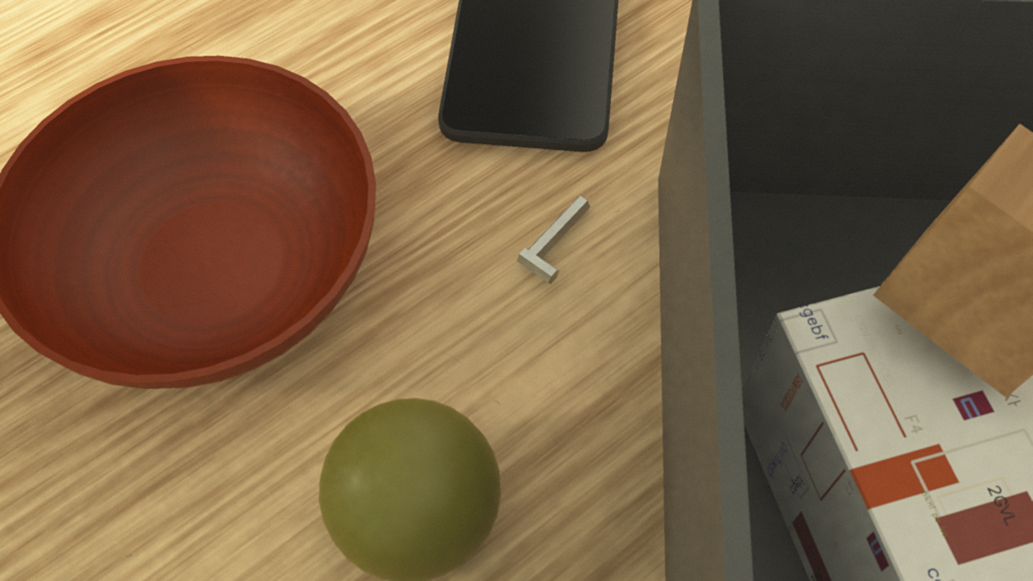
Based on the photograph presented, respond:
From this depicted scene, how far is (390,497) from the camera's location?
12.73 inches

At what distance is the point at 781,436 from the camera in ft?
1.17

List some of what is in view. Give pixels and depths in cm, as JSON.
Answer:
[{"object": "bowl", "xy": [183, 222], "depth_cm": 44.2}, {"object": "hex key", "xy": [550, 240], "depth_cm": 43.3}]

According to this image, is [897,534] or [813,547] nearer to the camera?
[897,534]

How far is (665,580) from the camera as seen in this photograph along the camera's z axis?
0.37m

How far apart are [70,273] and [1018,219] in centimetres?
34.8

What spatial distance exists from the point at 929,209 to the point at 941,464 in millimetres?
170

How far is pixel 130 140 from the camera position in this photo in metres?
0.44

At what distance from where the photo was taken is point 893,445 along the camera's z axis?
0.31 m

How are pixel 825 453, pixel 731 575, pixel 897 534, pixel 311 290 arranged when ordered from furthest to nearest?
pixel 311 290
pixel 825 453
pixel 897 534
pixel 731 575

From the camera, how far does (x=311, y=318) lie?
1.212 feet

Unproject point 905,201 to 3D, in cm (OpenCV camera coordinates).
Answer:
(17.0, -3.9, 44.5)

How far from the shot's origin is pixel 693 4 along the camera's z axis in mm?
356

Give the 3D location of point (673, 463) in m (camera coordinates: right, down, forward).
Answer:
(0.055, 0.061, 0.359)

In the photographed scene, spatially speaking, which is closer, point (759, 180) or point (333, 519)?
point (333, 519)

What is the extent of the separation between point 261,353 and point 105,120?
14.4 cm

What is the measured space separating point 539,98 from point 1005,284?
0.779ft

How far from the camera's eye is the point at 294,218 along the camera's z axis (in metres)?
0.44
